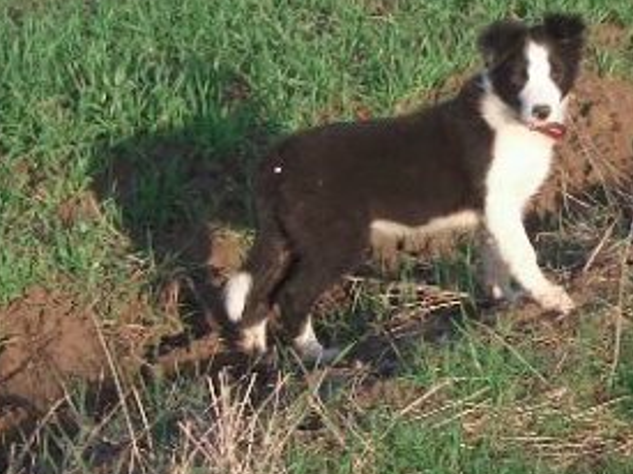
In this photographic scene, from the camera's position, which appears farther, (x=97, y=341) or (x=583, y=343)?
(x=97, y=341)

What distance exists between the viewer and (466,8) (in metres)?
7.86

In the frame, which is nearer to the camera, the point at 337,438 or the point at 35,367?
the point at 337,438

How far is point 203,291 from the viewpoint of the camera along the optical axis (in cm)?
616

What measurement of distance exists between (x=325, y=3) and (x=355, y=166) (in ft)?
8.68

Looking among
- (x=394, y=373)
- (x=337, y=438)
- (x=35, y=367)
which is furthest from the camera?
(x=35, y=367)

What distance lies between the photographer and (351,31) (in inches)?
293

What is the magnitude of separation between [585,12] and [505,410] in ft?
13.3

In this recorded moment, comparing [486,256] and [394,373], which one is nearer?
[394,373]

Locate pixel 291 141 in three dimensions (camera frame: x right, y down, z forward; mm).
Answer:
(-90, -346, 5401)

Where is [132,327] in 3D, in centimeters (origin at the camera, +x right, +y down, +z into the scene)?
(-72, 36, 597)

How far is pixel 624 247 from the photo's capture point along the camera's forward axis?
542cm

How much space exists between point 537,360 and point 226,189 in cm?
230

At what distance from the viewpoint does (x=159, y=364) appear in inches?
223

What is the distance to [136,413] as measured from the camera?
4.86 meters

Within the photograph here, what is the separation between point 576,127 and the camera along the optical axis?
24.0 ft

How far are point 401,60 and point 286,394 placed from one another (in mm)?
2896

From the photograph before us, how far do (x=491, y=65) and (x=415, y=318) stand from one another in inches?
40.2

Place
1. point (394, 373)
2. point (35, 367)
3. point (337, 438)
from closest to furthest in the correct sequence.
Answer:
point (337, 438), point (394, 373), point (35, 367)

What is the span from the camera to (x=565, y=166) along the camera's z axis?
7146 millimetres

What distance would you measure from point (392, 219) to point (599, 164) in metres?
1.99

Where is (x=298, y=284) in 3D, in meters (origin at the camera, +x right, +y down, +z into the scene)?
(-0.07, 0.17, 5.49)

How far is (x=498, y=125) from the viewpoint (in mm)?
5480
